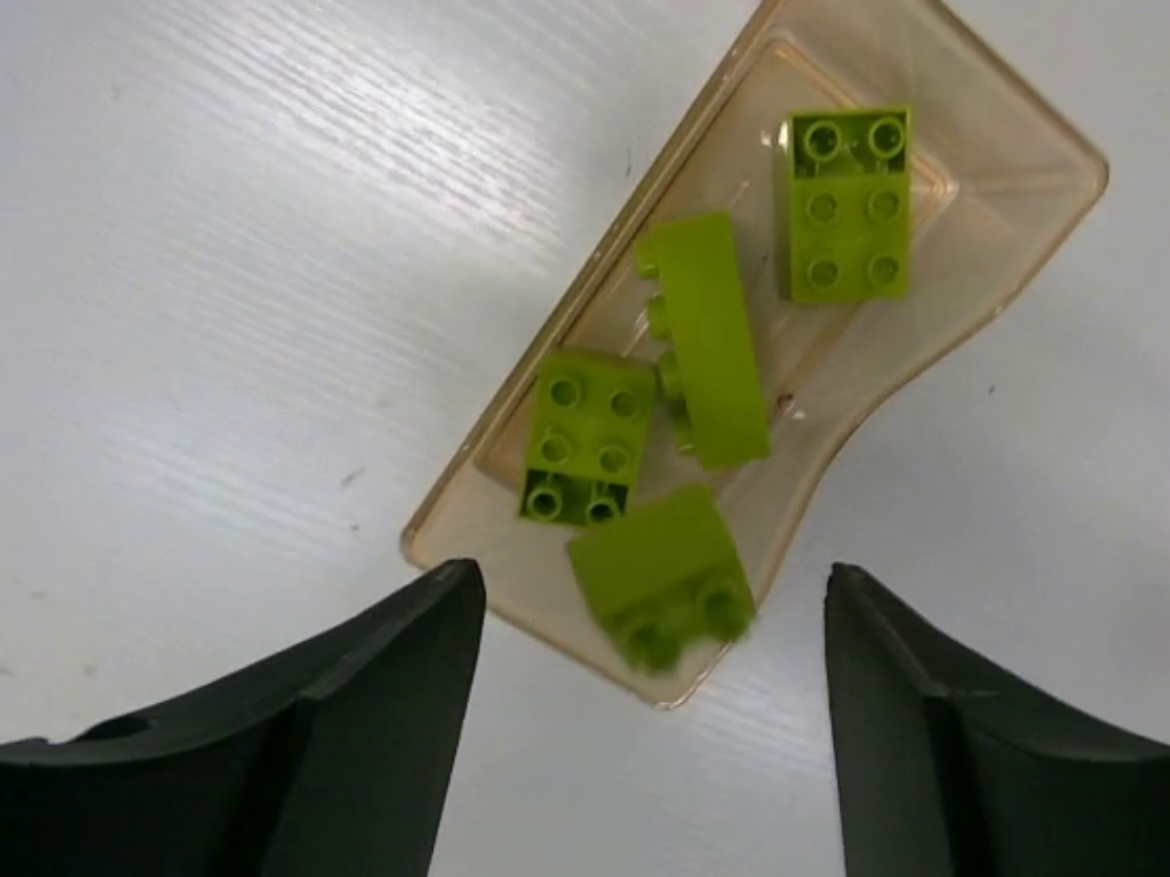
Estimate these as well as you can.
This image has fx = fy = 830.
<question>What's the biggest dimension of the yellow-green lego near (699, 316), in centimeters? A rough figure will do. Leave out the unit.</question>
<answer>6</answer>
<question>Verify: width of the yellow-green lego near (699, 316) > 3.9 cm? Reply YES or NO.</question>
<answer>NO.</answer>
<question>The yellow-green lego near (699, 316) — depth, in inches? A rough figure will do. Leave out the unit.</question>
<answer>8</answer>
